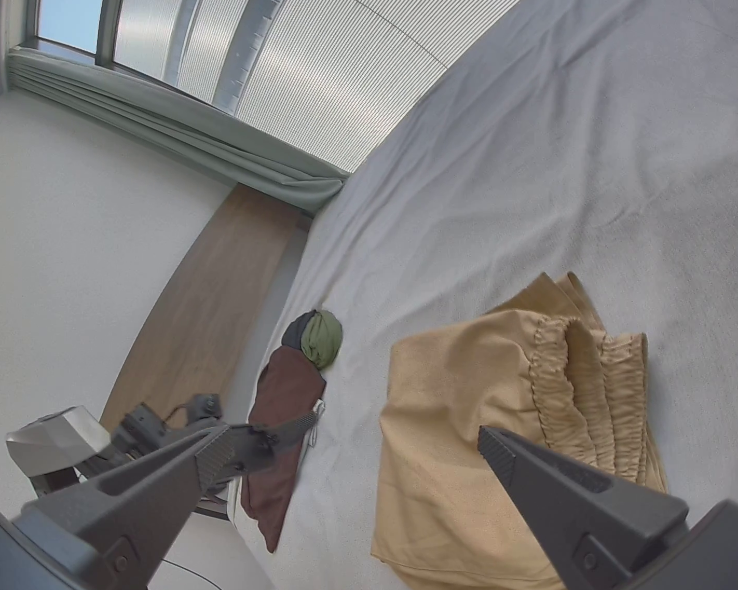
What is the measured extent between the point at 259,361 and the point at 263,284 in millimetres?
356

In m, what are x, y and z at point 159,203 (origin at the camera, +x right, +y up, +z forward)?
(-0.994, 0.441, 1.023)

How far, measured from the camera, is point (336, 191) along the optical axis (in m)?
1.267

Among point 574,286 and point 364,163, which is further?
point 364,163

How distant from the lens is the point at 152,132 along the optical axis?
0.983 meters

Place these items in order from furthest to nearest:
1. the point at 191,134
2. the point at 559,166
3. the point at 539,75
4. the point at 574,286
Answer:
the point at 191,134
the point at 539,75
the point at 559,166
the point at 574,286

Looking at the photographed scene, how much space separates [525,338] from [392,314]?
0.242 meters

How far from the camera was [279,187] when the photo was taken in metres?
1.246

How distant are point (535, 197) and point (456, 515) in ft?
1.043

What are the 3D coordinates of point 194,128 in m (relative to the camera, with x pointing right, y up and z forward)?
(-0.834, 0.810, 1.013)

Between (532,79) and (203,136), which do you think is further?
(203,136)

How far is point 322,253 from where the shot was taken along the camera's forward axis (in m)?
0.941

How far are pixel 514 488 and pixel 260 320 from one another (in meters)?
1.137

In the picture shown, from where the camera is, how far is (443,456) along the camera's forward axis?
20.8 cm

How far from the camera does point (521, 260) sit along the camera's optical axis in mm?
254

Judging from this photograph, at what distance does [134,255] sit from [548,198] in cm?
133.4

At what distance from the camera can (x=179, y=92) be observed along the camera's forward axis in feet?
3.132

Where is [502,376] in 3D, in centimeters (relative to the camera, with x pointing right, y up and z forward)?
(10.3, -6.2, 19.1)

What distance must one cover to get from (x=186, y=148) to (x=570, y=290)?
1.565 meters

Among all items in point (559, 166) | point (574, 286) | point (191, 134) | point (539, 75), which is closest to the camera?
point (574, 286)

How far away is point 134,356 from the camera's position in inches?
29.25

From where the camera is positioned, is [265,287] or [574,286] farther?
[265,287]

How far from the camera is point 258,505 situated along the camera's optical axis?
1.483ft
